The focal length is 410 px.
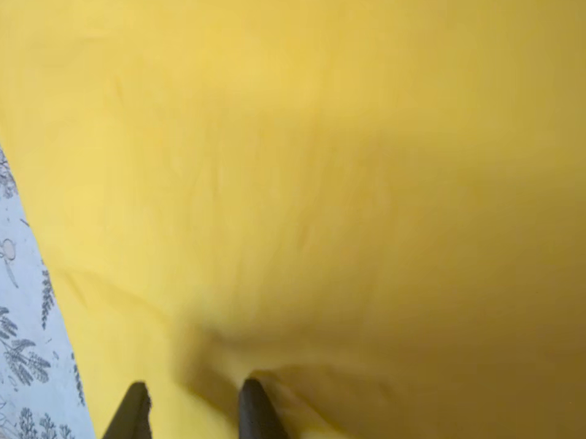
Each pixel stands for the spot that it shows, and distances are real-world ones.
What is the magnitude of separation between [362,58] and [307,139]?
1.6 centimetres

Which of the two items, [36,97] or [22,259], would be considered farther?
[22,259]

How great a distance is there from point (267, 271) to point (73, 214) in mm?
64

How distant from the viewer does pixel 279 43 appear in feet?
0.244

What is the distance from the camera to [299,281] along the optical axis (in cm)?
8.4

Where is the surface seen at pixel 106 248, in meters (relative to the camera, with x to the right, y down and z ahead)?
(-0.051, 0.008, 0.107)

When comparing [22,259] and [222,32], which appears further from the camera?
[22,259]

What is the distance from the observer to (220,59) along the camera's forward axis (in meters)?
0.079

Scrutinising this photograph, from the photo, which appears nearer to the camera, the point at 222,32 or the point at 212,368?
the point at 222,32

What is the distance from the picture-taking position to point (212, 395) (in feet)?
0.335

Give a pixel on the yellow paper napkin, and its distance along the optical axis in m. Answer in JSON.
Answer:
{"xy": [377, 68], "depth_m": 0.070}

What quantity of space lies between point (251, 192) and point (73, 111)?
57mm

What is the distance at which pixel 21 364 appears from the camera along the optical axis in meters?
0.148

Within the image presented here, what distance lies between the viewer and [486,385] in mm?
76

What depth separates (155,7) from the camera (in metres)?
0.082

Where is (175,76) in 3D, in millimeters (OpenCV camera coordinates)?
(-25, -29, 84)

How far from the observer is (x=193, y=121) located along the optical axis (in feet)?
0.279
